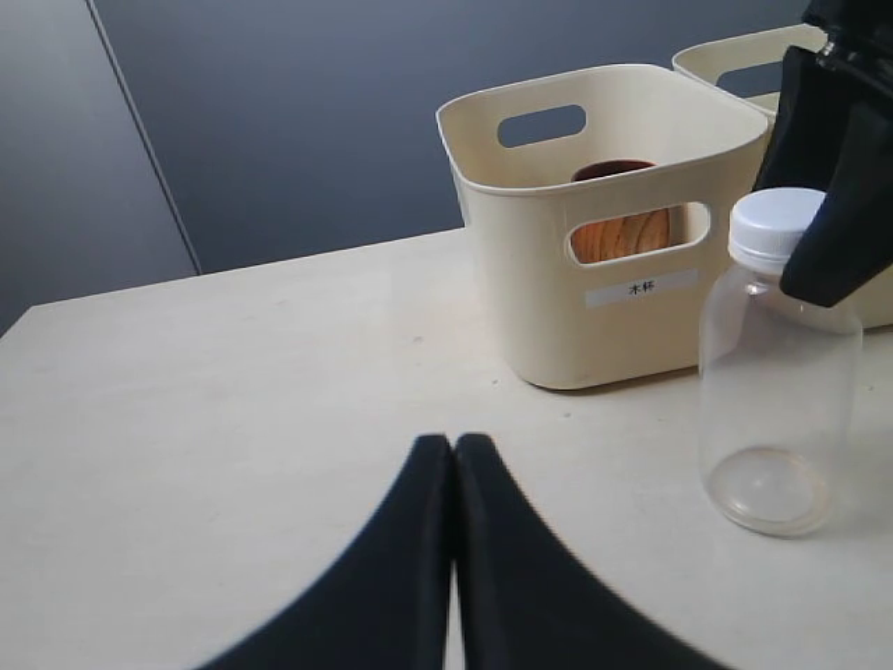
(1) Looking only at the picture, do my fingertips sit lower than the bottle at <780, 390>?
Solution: Yes.
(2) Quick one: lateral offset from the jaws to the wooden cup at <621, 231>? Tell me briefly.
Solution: Close to 5.0 in to the right.
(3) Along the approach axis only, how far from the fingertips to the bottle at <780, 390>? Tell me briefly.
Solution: 6.8 in along the approach axis.
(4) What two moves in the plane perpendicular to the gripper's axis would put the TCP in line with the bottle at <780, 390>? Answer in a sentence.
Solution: It's 5.8 in to the right and 2.8 in down in the gripper's frame.
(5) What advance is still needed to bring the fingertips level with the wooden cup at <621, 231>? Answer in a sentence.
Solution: That'd be 15.3 in.
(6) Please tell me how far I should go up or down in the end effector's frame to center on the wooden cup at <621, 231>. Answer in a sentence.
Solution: You'd move 2.1 in down.
